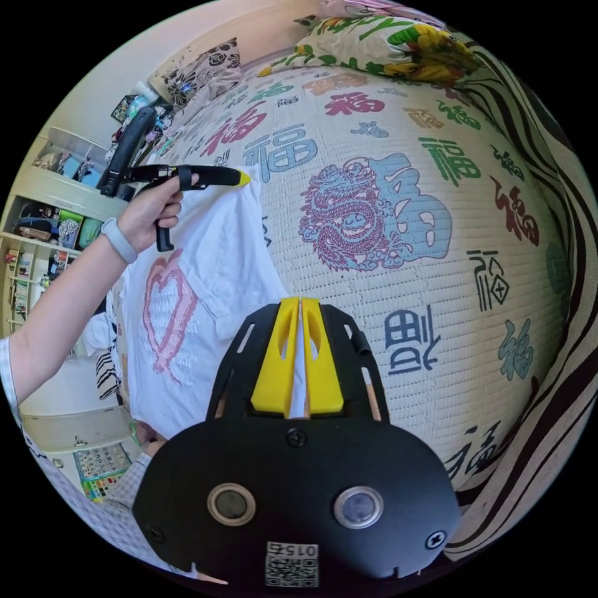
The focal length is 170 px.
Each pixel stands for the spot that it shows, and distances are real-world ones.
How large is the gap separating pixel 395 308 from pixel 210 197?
1.296 ft

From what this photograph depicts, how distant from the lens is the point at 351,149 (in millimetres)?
208

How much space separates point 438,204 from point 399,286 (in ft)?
0.439

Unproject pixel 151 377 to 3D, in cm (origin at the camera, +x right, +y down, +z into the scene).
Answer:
(-41.2, 20.5, 35.4)

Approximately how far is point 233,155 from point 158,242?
0.874 feet

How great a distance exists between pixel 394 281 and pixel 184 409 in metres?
0.462

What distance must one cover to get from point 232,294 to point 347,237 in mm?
183

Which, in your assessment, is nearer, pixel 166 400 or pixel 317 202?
pixel 317 202

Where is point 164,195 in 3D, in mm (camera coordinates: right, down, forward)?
(-182, -144, 164)

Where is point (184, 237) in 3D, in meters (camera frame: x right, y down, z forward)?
(-0.254, -0.145, 0.317)

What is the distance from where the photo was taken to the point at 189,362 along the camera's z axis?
0.283 m

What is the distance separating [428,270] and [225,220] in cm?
32.1

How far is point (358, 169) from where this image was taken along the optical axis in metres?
0.203

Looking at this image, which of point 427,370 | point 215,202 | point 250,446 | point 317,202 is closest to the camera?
point 250,446

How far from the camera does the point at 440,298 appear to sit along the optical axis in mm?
163

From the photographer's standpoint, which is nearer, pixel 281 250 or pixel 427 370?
pixel 427 370

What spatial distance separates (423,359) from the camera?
0.538 feet

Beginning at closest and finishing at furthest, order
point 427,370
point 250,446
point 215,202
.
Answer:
1. point 250,446
2. point 427,370
3. point 215,202

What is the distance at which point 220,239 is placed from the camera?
27.4cm

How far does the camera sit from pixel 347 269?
0.655ft

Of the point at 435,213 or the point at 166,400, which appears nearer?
the point at 435,213

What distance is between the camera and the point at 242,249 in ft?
0.834

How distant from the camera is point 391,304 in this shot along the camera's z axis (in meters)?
0.181
